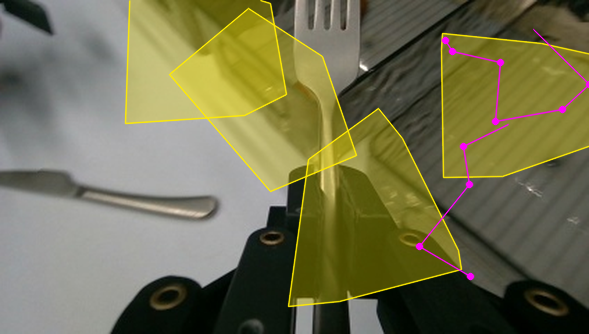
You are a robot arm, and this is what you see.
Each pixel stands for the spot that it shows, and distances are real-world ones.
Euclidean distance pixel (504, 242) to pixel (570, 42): 202 mm.
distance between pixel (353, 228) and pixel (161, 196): 195 mm.
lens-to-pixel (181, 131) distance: 262 mm.
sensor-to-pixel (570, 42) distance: 262 mm.
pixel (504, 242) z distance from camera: 193 mm.
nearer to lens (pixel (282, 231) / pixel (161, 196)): Pixel (282, 231).
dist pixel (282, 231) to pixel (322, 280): 19 mm.
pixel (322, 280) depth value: 79 mm.
